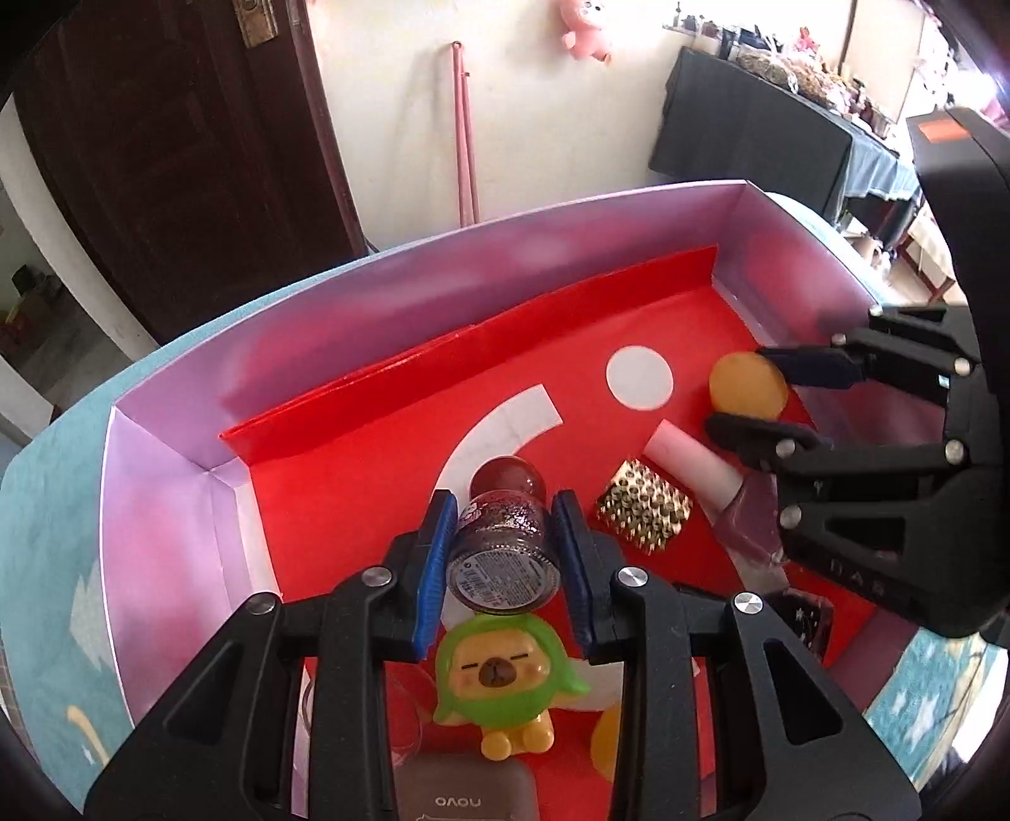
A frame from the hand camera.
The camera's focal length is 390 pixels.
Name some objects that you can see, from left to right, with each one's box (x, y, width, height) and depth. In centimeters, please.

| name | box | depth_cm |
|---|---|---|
| gold studded cube | [596, 459, 96, 95] | 11.9 |
| pink nail polish bottle | [643, 421, 140, 145] | 11.7 |

